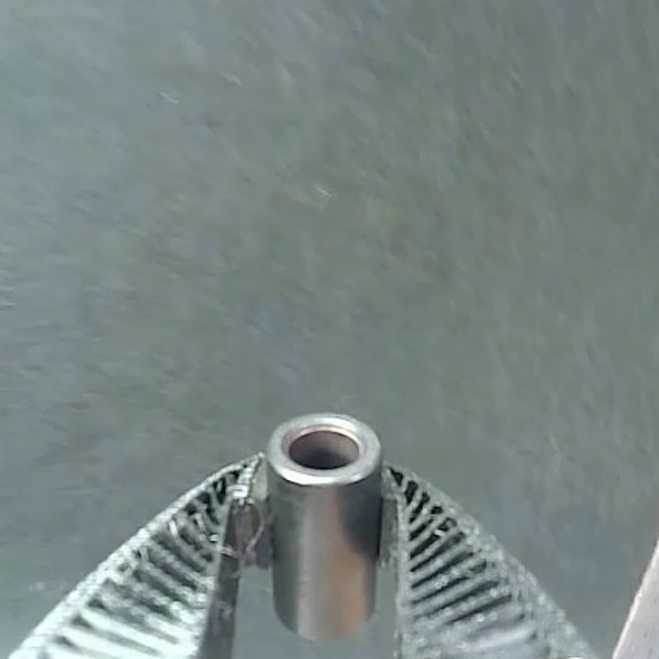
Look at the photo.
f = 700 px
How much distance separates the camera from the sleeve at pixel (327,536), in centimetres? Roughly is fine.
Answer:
12 centimetres.
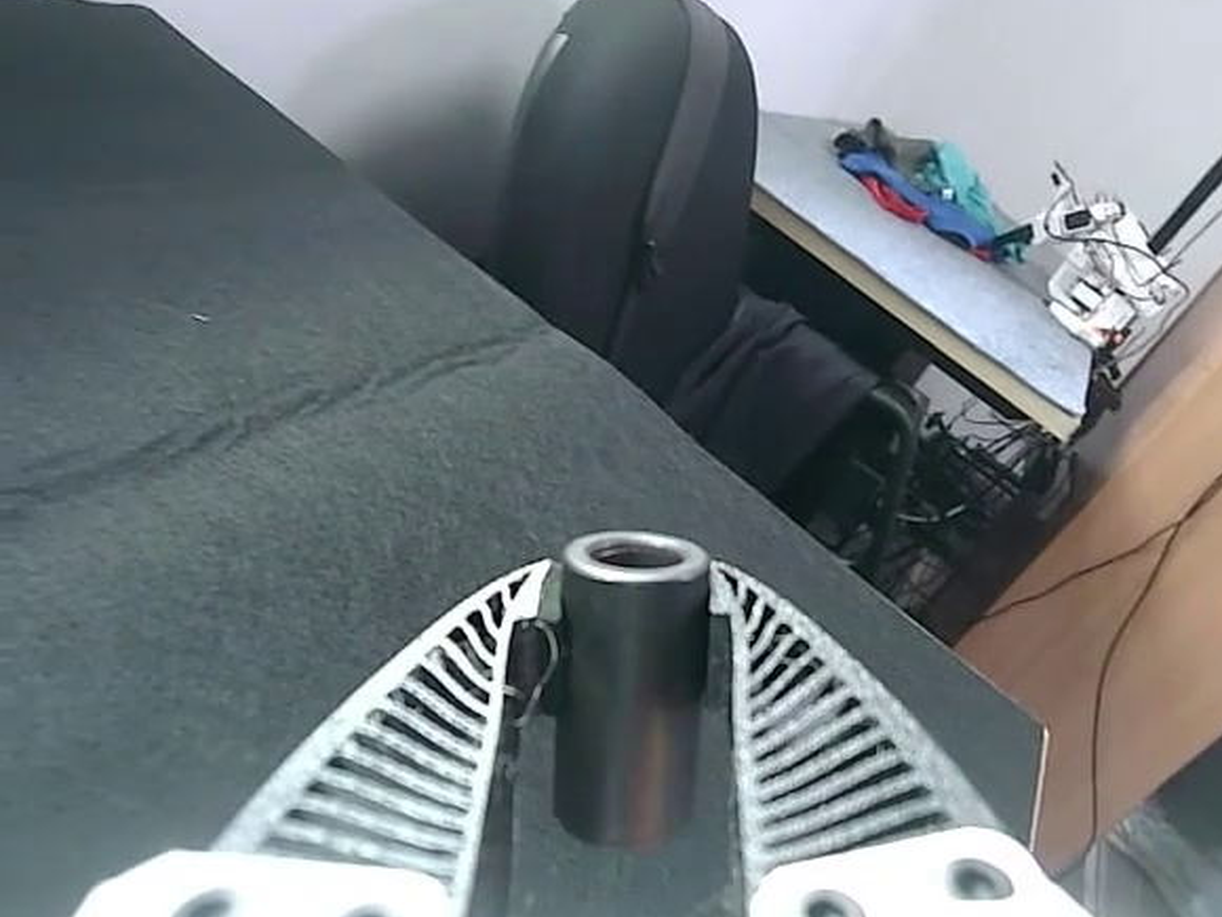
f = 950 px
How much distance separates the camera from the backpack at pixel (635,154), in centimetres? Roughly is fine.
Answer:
61 centimetres.
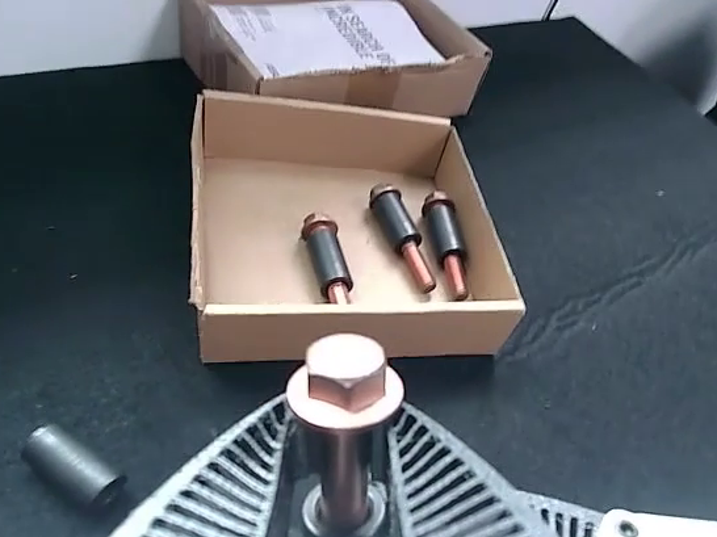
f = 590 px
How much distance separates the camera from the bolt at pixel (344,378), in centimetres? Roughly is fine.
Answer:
11 centimetres.
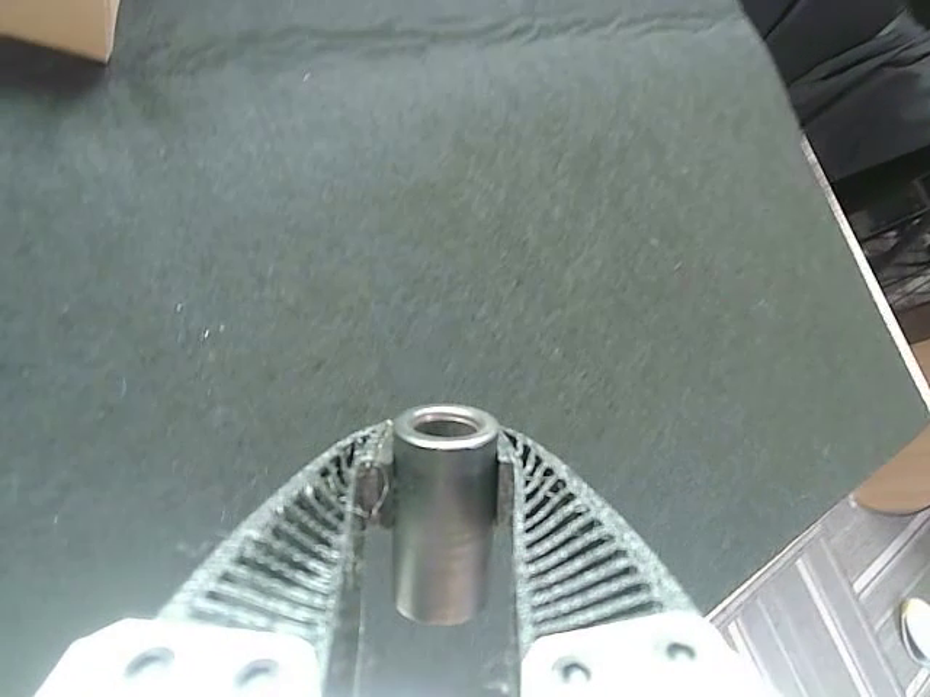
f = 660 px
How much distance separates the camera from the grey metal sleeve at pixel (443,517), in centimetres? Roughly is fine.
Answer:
12 centimetres.
